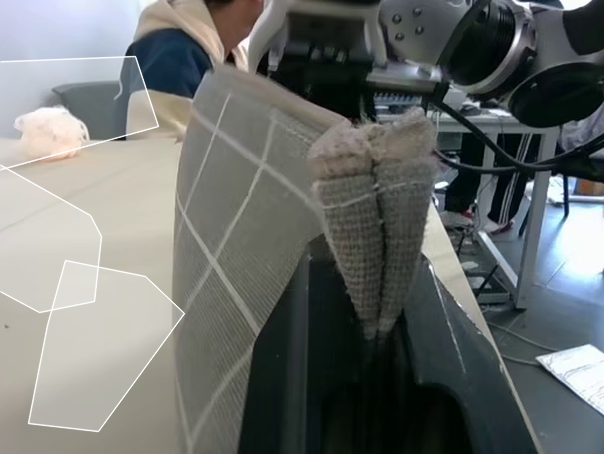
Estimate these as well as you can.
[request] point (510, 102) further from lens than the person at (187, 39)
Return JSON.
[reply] {"result": false}
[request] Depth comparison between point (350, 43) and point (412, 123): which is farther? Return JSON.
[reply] {"result": "point (350, 43)"}
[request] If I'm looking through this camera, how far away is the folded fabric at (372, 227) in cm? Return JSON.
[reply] {"result_cm": 6.2}
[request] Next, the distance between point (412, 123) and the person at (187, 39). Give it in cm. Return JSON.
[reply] {"result_cm": 92.7}
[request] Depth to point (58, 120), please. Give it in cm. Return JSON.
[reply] {"result_cm": 62.8}
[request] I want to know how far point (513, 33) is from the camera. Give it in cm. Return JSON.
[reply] {"result_cm": 30.1}
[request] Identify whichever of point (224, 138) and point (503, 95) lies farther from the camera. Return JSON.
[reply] {"result": "point (503, 95)"}
